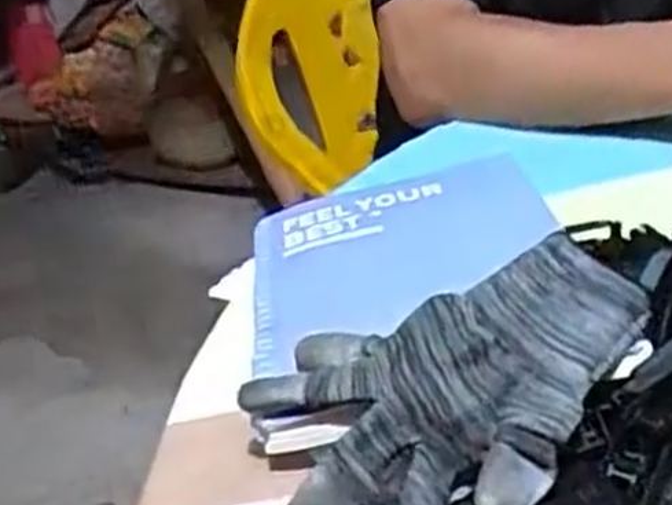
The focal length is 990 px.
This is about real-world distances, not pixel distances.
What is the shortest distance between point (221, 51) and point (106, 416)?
3.651ft

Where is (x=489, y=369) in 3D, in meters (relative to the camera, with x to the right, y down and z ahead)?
(0.065, 0.050, 0.425)

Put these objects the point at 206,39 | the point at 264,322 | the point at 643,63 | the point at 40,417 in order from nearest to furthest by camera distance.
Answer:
1. the point at 264,322
2. the point at 643,63
3. the point at 40,417
4. the point at 206,39

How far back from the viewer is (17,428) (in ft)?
6.599

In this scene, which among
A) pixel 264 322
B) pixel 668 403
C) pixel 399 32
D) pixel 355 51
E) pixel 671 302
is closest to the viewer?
pixel 668 403

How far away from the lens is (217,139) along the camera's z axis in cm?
289.6

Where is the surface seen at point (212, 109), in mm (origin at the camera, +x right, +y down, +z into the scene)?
(-358, -414, 2867)

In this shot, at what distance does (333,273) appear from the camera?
27.97 inches

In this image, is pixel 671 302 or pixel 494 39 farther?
pixel 494 39

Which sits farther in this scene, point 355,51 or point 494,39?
point 355,51

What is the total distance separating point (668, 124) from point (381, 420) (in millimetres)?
420

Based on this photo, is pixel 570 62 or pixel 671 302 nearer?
pixel 671 302

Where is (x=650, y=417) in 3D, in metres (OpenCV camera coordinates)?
(0.131, 0.069, 0.420)

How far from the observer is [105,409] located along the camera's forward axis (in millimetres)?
1987

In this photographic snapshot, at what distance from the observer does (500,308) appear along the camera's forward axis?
0.442 meters

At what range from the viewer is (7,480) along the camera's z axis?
1.981m

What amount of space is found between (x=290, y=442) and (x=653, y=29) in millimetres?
485

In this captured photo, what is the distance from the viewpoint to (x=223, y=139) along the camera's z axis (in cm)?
288.6

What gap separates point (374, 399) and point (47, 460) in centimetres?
171.0

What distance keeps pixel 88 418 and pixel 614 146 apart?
148.1 centimetres

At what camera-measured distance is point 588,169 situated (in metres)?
0.727

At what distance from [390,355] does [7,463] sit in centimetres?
175.0

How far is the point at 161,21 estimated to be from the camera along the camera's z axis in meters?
2.707
